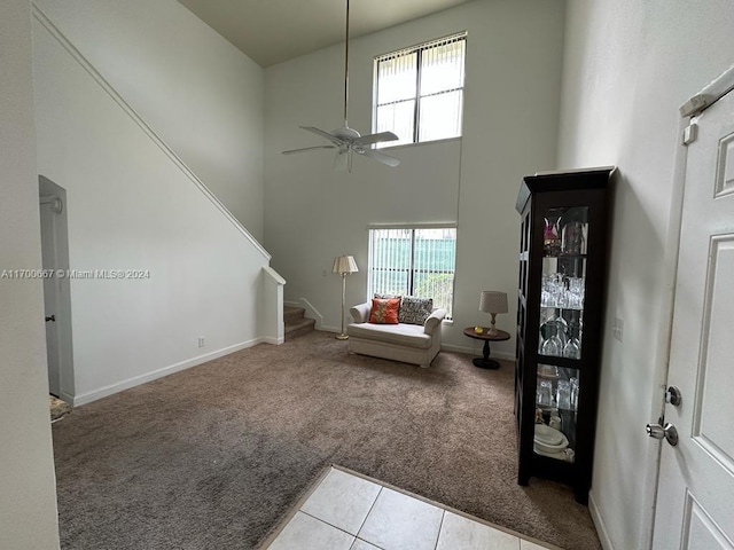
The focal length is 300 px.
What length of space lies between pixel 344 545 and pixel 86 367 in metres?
3.02

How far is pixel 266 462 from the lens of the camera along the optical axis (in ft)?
7.19

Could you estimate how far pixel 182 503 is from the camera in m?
1.82

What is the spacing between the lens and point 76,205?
2822mm

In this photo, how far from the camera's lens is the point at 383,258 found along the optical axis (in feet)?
17.7

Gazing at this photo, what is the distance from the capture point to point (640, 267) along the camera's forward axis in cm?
140

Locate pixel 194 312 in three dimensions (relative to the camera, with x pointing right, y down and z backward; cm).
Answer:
(-227, 49, -397)

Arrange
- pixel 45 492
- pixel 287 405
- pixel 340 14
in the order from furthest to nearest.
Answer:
pixel 340 14, pixel 287 405, pixel 45 492

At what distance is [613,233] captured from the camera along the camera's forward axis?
5.69 feet

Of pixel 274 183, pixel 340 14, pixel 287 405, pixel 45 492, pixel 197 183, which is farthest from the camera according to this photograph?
pixel 274 183

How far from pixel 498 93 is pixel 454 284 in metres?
2.89

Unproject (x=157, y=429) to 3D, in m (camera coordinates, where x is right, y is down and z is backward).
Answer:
(-1.77, 1.31, -2.56)

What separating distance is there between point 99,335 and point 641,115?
4556 millimetres

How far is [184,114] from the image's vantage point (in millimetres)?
5160

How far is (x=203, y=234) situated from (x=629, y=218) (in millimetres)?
4314

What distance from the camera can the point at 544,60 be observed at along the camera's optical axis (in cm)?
416

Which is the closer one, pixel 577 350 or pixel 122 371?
pixel 577 350

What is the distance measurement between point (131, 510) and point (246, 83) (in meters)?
6.94

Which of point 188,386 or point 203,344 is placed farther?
point 203,344

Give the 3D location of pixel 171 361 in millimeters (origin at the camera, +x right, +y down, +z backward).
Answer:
(-2410, 1067, -3721)

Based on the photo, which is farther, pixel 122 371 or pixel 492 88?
pixel 492 88

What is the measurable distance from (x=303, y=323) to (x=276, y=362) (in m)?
1.56

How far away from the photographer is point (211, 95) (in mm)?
5559
